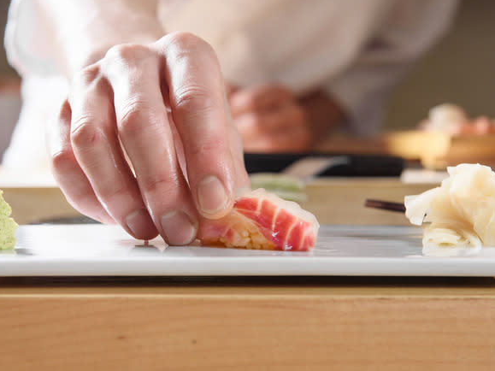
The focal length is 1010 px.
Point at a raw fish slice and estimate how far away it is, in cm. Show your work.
Position in the image: (262, 225)
Opposite edges: (199, 225), (318, 224)
Span in pixels = √((318 - 199)² + (225 - 224)²) = 119 px
Real span ≈ 5.2 cm
Distance from the camera = focal length × real span / span in pixels = 1010 × 5.2 / 119 = 44.1 cm
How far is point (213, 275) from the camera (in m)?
0.40
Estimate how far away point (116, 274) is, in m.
0.39
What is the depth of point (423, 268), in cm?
38.7
